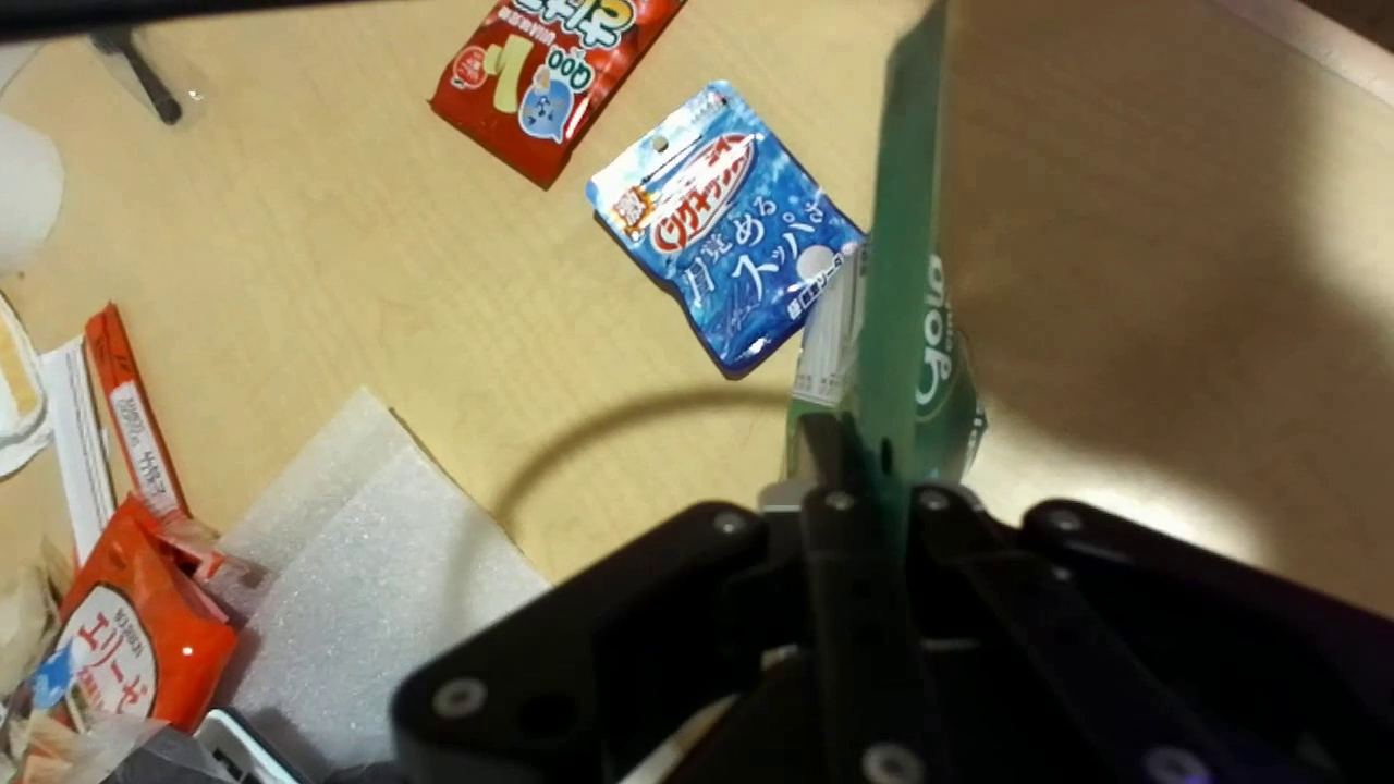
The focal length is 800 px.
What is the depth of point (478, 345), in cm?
40.2
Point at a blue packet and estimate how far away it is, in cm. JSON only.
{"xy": [719, 213], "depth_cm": 36.4}
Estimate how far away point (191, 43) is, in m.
0.532
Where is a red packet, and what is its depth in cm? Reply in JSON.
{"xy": [549, 56], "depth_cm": 41.0}
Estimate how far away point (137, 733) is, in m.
0.292
